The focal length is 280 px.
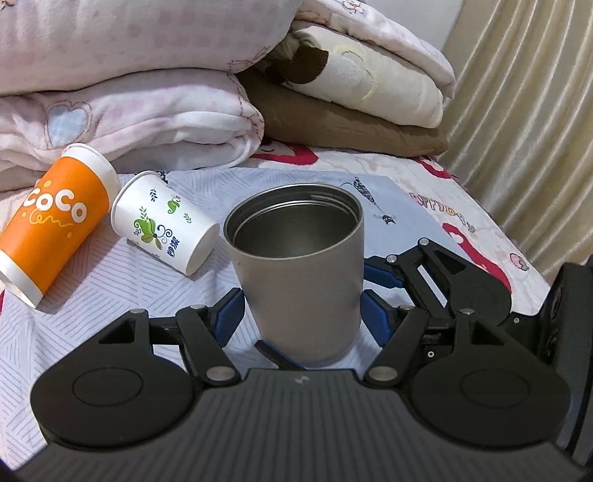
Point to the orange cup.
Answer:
(56, 223)

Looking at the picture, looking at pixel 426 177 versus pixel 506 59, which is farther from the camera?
pixel 506 59

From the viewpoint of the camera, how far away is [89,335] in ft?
0.50

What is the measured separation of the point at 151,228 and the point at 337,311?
15.0 cm

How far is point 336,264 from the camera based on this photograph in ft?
0.40

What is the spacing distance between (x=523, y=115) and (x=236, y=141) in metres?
1.10

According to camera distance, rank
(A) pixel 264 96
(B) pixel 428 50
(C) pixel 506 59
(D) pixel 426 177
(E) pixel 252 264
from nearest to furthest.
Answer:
(E) pixel 252 264, (A) pixel 264 96, (B) pixel 428 50, (D) pixel 426 177, (C) pixel 506 59

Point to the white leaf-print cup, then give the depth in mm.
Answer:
(167, 223), 195 mm

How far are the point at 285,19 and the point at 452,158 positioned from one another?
1098 mm

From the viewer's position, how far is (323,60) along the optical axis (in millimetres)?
419

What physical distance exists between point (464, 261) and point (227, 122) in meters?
0.30

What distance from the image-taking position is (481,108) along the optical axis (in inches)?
36.75

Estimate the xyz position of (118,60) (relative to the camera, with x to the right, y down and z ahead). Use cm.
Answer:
(-19.9, -18.6, 21.2)

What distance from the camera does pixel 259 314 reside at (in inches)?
5.62

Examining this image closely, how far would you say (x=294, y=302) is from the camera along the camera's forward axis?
128 mm

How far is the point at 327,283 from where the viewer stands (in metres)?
0.12

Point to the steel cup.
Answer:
(297, 274)

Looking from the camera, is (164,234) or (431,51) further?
(431,51)

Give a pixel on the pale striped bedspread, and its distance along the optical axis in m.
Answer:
(93, 297), 0.175 m

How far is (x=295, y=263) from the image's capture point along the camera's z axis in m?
0.12

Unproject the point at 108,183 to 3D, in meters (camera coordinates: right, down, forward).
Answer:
(-0.167, -0.040, 0.197)
